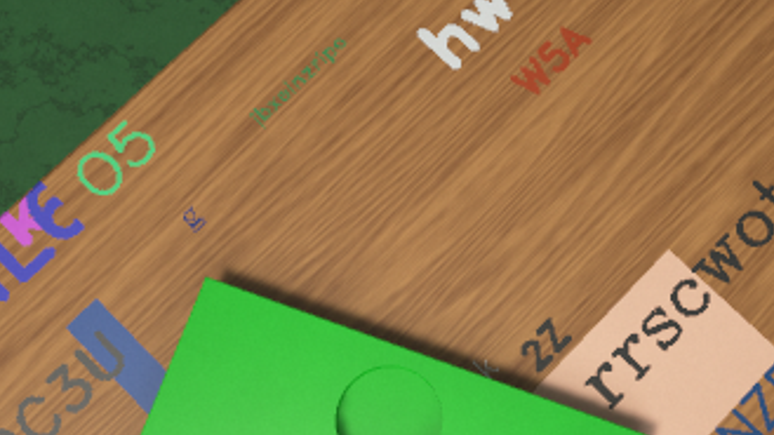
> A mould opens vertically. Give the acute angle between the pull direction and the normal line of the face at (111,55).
About 0 degrees.
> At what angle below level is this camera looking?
About 76 degrees.
